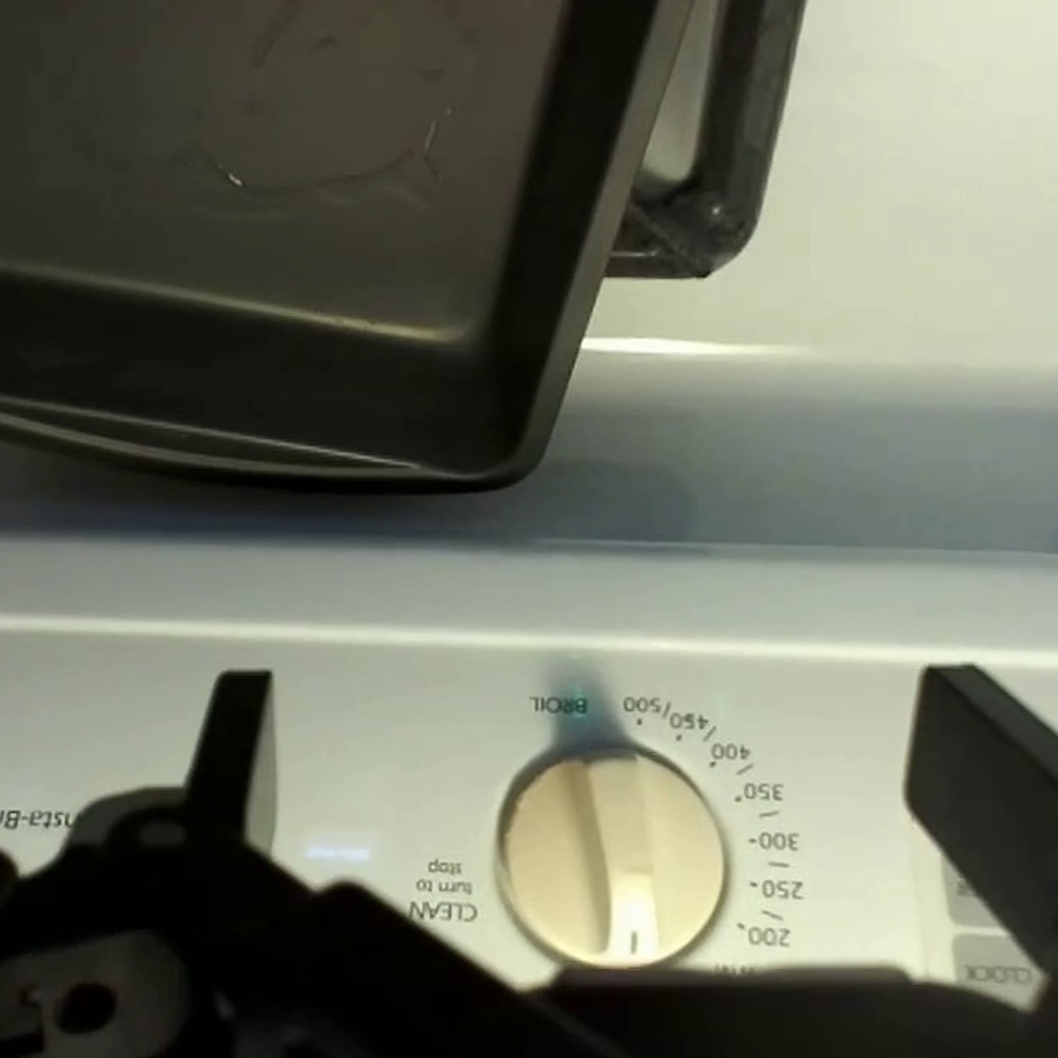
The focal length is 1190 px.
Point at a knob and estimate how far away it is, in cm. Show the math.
Position in the image: (610, 840)
Edges: (499, 857), (723, 857)
Span in pixels = 723 − 499 = 224 px
Physical span ≈ 5.1 cm
Distance = focal length × physical span ÷ span in pixels = 1190 × 5.1 ÷ 224 = 27.1 cm
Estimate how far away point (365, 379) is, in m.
0.36
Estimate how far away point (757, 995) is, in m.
0.10
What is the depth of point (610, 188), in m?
0.28
